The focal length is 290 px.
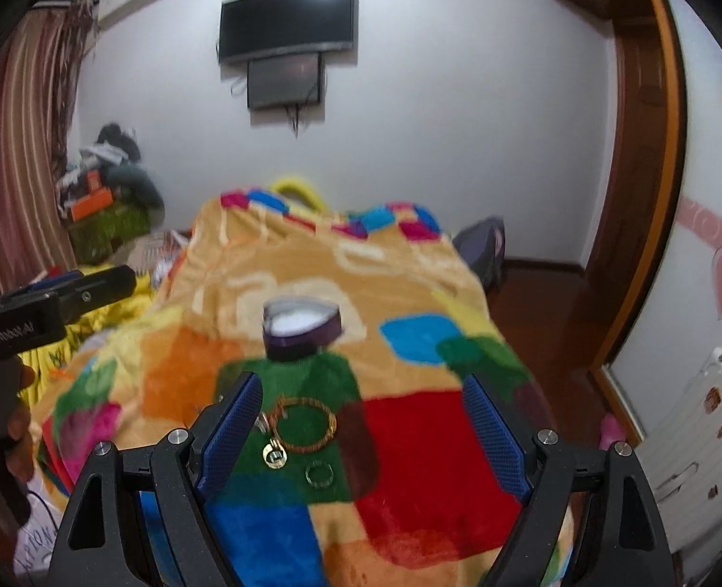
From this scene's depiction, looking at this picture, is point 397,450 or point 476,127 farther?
point 476,127

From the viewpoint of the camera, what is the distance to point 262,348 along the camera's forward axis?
33.8cm

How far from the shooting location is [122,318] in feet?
1.737

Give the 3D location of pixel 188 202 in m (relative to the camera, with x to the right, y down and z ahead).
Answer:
(-1.073, -0.576, 1.553)

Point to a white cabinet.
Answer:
(692,442)

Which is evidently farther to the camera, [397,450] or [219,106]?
[219,106]

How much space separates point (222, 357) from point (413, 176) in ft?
4.819

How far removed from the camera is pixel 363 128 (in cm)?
137.4

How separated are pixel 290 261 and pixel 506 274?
163.7 centimetres

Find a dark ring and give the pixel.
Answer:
(318,475)

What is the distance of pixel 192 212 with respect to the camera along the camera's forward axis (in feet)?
5.220

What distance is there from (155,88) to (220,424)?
2.056 meters

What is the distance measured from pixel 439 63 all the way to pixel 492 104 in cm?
36.5

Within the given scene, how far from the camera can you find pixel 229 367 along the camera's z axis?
302 mm

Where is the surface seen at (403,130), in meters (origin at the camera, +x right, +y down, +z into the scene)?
(0.224, -0.863, 1.374)

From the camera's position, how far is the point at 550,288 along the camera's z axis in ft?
5.315

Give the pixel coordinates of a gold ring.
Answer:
[275, 457]

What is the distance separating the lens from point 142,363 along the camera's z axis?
0.834ft

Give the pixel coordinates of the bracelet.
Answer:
[306, 425]

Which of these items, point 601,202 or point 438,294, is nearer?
point 438,294

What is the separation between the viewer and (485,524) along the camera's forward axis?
0.521 feet
